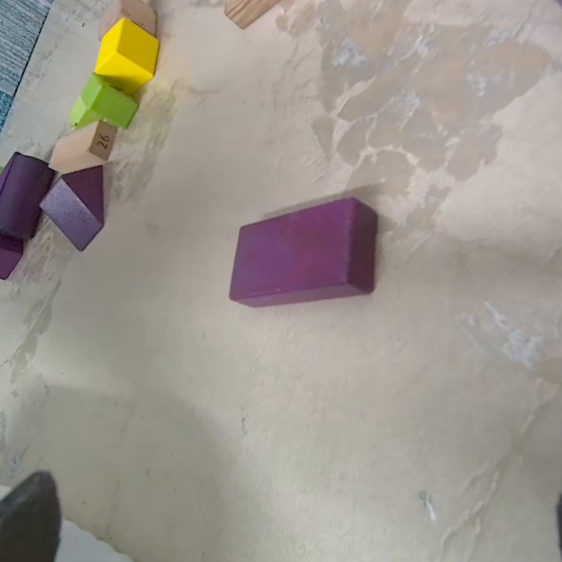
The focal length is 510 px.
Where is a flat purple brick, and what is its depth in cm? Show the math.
Position in the image: (303, 251)
Edges: (297, 209), (308, 301)
Span in the image = √((308 − 297)² + (301 − 209)²) = 93 px
Physical span ≈ 3.2 cm
Distance = focal length × physical span / span in the image = 510 × 3.2 / 93 = 17.5 cm
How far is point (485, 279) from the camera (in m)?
0.150
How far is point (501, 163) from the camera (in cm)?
15.8
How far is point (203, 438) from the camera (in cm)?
20.7
